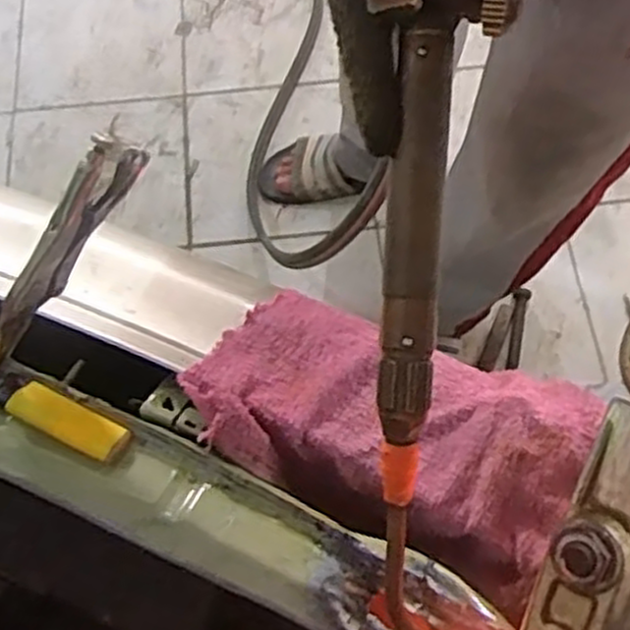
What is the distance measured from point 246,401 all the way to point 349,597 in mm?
129

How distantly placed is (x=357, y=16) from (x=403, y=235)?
101mm

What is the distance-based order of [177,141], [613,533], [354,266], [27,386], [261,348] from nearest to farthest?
[613,533], [27,386], [261,348], [354,266], [177,141]

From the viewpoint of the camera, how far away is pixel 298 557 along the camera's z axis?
41.3cm

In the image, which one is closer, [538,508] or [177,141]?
[538,508]

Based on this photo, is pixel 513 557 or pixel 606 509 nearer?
pixel 606 509

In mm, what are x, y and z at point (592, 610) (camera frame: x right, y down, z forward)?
(122, 130, 348)

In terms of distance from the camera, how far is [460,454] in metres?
0.463

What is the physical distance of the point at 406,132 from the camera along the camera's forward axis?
35.4cm

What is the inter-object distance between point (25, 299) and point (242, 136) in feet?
3.220

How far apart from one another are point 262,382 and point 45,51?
1.258 meters

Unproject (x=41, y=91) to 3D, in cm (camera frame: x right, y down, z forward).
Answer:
(-51.8, -42.4, 146.7)

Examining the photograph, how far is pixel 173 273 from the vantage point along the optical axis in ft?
1.770

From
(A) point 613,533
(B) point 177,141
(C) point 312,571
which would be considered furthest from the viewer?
(B) point 177,141

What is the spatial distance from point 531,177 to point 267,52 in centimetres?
88.6

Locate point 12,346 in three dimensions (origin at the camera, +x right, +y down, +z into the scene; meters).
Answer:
(-0.178, 0.018, 0.462)

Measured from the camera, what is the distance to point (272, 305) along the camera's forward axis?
0.532 m

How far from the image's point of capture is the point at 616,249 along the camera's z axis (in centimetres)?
129.2

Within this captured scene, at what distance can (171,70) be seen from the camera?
4.773ft

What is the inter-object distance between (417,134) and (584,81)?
0.897 ft

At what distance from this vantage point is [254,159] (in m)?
1.349

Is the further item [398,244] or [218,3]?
[218,3]

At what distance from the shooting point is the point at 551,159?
0.664 meters
